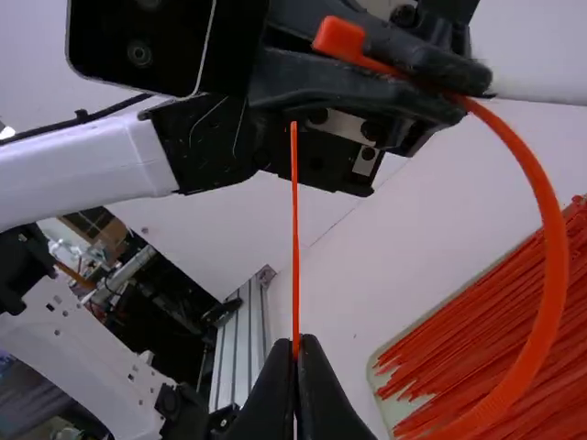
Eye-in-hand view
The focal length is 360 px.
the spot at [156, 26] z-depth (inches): 5
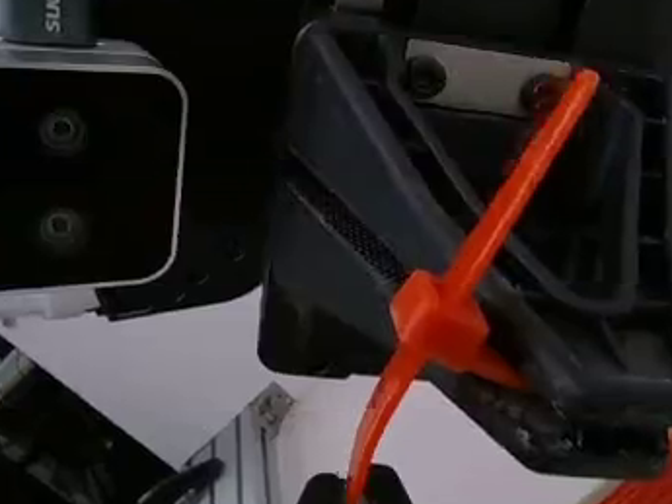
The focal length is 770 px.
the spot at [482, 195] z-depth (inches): 5
